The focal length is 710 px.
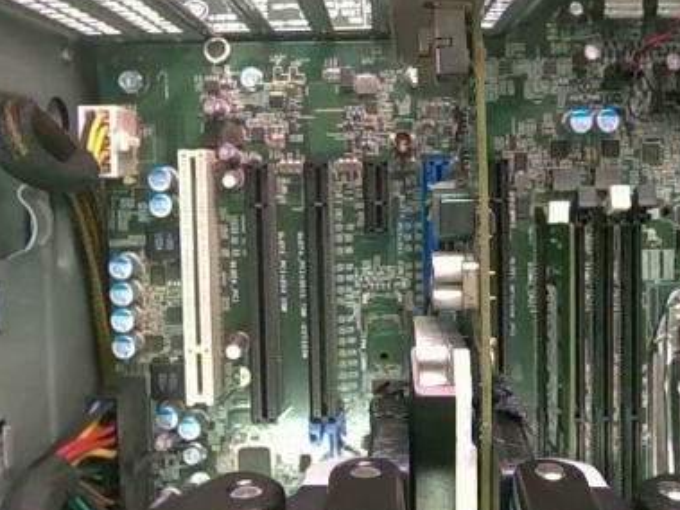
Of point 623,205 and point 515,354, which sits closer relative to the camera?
point 623,205

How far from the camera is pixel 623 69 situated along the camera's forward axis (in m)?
0.224

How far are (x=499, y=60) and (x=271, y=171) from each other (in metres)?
0.089

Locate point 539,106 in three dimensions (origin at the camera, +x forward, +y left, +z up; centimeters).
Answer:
(24.2, -7.0, 5.2)

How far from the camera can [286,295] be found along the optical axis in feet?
0.838

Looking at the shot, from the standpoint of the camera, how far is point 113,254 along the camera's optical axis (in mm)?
258

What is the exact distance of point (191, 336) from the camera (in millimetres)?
247

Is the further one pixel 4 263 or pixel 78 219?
pixel 78 219

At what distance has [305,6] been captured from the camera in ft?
0.659

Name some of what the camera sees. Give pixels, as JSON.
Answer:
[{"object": "gpu", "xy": [478, 245]}]

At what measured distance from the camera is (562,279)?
242 mm

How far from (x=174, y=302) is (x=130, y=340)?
1.9cm

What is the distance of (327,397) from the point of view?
0.845 feet

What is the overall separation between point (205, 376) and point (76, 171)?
82 millimetres

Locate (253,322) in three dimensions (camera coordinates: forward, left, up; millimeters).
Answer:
(257, 30, -23)

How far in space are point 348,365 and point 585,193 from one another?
0.102 meters

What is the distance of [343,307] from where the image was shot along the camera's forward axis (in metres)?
0.255
